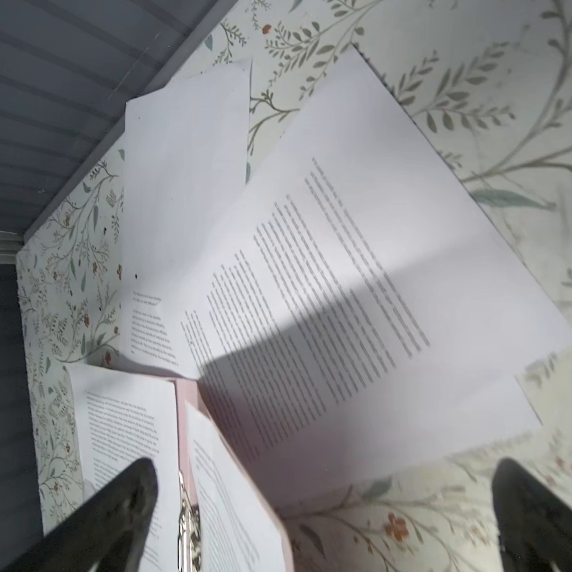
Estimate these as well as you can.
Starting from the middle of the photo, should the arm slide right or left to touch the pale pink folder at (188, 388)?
left
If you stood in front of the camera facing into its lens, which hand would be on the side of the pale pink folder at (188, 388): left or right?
right
